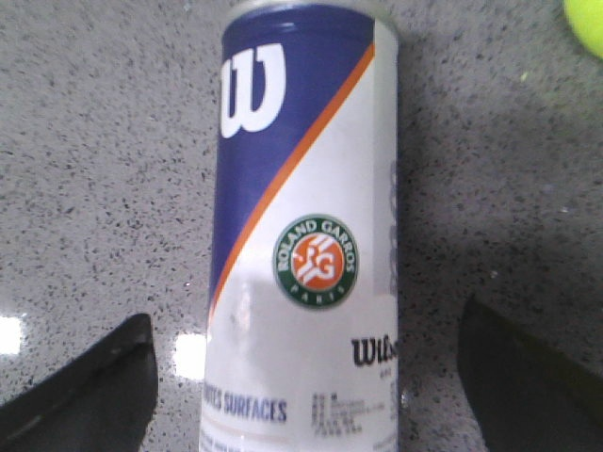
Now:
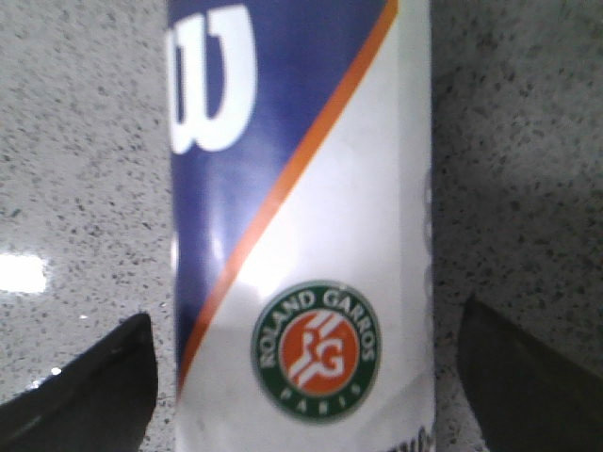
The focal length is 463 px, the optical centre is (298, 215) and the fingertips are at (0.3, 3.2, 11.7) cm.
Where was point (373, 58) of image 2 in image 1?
[358, 80]
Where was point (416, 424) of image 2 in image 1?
[382, 328]
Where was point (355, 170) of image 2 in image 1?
[345, 148]
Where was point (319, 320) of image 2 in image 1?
[318, 240]
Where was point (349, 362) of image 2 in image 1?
[337, 270]
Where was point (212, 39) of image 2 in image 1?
[258, 63]
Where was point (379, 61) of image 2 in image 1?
[362, 82]
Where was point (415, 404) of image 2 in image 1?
[382, 314]
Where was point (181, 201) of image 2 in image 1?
[225, 168]
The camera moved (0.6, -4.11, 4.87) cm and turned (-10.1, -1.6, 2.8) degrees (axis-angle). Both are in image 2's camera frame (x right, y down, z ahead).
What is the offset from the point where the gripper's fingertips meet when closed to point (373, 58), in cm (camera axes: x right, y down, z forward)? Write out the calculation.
Match in image 1: (358, 80)
Lens distortion: small
With the camera's turn undone = (358, 80) rotated by (10.1, 1.6, -2.8) degrees = (367, -19)
Parallax in y = -19 - 58 = -77 px
Pixels from centre = -19 - 215 = -234 px
Depth = (focal length * move down - pixels from centre * move ahead) / parallax = (463 * (-4.11) - (-234) * 4.87) / (-77) = (-1902.93 - (-1139.58)) / (-77) = -763.35 / (-77) = 9.9 cm
Right of the camera = (x - centre x) * depth / focal length = (373 - 298) * 9.9 / 463 = 1.6 cm
Down from the camera = (y - centre y) * depth / focal length = (58 - 215) * 9.9 / 463 = -3.4 cm
Offset = (right, down, depth) - fingertips = (1.6, -3.4, 9.9) - (0.3, 3.2, 11.7) = (1.3, -6.6, -1.8) cm
Between the fingers? no
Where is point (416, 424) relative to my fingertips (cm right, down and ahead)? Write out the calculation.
Match in image 1: (382, 328)
Lens distortion: small
With the camera's turn undone = (382, 328) rotated by (10.1, 1.6, -2.8) degrees = (396, 240)
Parallax in y = 240 - 424 = -184 px
Pixels from centre = 240 - 215 = 25 px
Depth = (focal length * move down - pixels from centre * move ahead) / parallax = (463 * (-4.11) - 25 * 4.87) / (-184) = (-1902.93 - 121.75) / (-184) = -2024.68 / (-184) = 11.0 cm
Right of the camera = (x - centre x) * depth / focal length = (416 - 298) * 11.0 / 463 = 2.8 cm
Down from the camera = (y - centre y) * depth / focal length = (424 - 215) * 11.0 / 463 = 5.0 cm
Offset = (right, down, depth) - fingertips = (2.8, 5.0, 11.0) - (0.3, 3.2, 11.7) = (2.5, 1.8, -0.7) cm
Between the fingers? maybe
